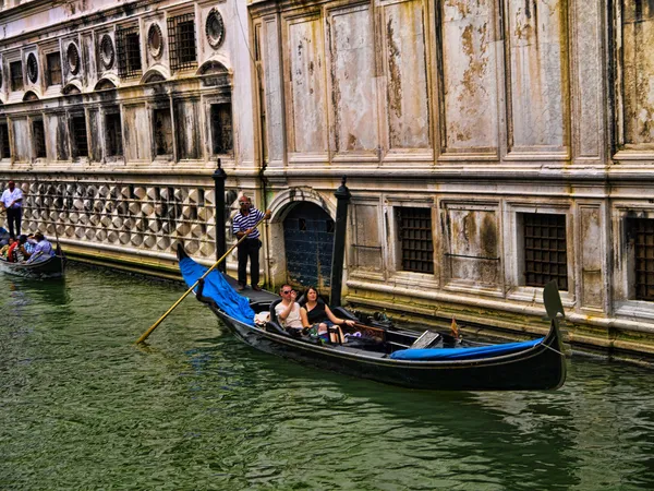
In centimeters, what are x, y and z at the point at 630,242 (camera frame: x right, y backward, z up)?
(310, -1090, 3)

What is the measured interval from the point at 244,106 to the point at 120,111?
4.40 metres

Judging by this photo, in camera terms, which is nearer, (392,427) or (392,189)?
(392,427)

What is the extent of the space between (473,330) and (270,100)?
509 cm

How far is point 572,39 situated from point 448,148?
228 centimetres

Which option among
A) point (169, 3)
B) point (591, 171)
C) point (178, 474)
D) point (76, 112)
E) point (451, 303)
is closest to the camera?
point (178, 474)

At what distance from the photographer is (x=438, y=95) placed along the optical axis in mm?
12820

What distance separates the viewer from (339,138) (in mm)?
14539

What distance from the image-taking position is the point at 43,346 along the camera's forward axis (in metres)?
13.4

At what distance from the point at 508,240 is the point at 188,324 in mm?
4756

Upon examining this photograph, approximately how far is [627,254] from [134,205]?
36.8 feet

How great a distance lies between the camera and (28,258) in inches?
771

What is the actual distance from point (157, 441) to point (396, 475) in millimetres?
2370

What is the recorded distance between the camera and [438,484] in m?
8.00

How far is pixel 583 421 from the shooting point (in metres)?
9.28

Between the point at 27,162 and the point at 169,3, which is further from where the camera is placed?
the point at 27,162

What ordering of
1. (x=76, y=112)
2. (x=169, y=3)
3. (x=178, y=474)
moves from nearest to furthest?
(x=178, y=474) → (x=169, y=3) → (x=76, y=112)

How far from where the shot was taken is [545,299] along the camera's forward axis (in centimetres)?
846

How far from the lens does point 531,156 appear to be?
1169 centimetres

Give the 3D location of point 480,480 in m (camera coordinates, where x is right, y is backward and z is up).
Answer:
(1.16, -8.07, -1.78)

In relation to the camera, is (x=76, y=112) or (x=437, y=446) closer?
(x=437, y=446)

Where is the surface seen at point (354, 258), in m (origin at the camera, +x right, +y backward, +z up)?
(0.38, -14.50, -0.17)

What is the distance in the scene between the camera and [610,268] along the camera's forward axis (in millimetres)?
11039
